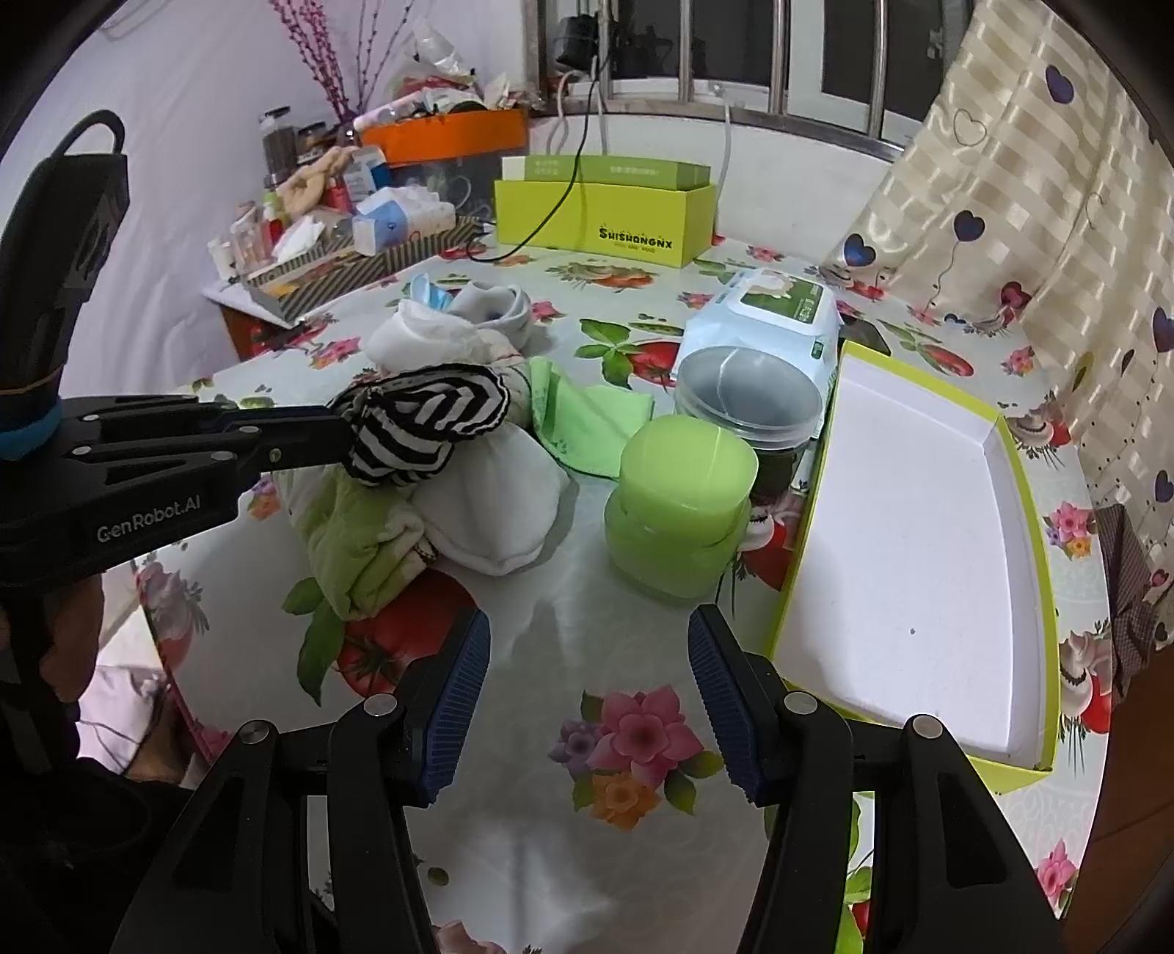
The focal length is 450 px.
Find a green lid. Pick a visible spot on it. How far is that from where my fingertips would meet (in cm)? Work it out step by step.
Where the fingertips would meet: pixel (589, 623), depth: about 12.9 cm
Green lid: pixel (686, 492), depth: about 14.8 cm
Ahead = object depth - fingertip depth = 14.8 - 12.9 = 1.9 cm
Right of the fingertips: about 3.2 cm
Down from the fingertips: about -3.9 cm
Straight-line distance = sqrt(ahead^2 + right^2 + down^2) = sqrt(1.9^2 + 3.2^2 + (-3.9)^2) = 5.4 cm
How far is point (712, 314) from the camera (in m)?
0.251
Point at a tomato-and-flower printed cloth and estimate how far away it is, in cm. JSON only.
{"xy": [630, 734], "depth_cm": 14.8}
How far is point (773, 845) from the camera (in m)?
0.047
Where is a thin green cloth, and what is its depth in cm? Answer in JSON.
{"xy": [587, 418], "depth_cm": 24.9}
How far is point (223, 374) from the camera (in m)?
0.330
